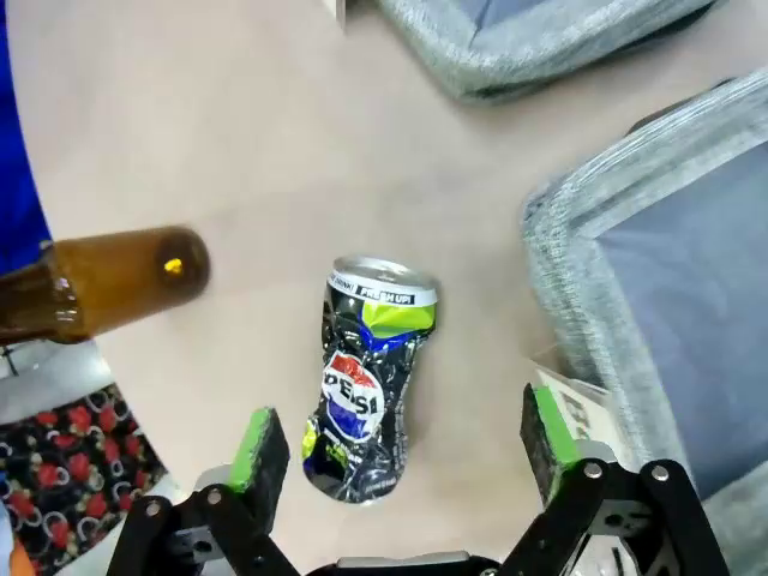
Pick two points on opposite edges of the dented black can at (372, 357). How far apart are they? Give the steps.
Physical size ≈ 13.8 cm
Edges: (351, 503), (387, 261)
Size in pixels = √((387 − 351)² + (503 − 261)²) = 245 px
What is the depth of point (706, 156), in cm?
18.6
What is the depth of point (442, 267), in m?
0.241
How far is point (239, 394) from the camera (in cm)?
28.9
